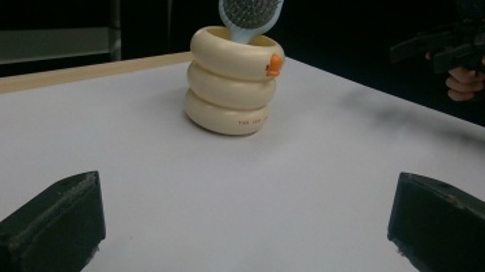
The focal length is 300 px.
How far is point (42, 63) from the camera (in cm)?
173.2
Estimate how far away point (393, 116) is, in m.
0.50
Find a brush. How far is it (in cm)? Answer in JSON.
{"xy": [249, 17], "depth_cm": 30.1}
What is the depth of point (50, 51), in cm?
157.2
